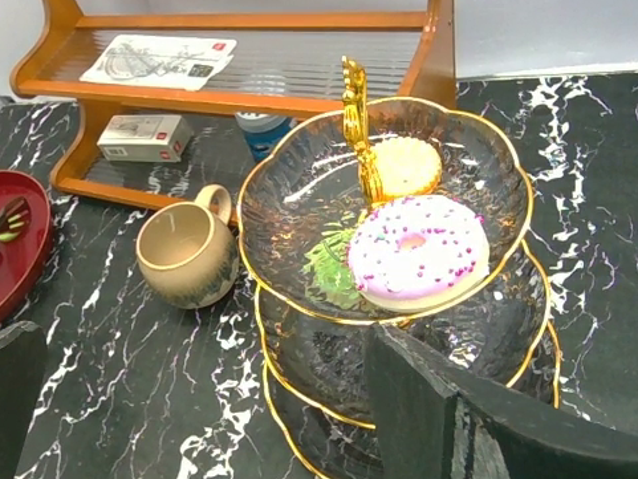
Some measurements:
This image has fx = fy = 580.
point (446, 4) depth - 52.9 centimeters
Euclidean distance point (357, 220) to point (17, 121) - 80.2 centimeters
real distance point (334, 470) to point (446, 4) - 41.0 centimeters
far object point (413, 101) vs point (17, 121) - point (17, 121)
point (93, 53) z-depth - 68.0 centimeters
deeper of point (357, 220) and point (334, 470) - point (334, 470)
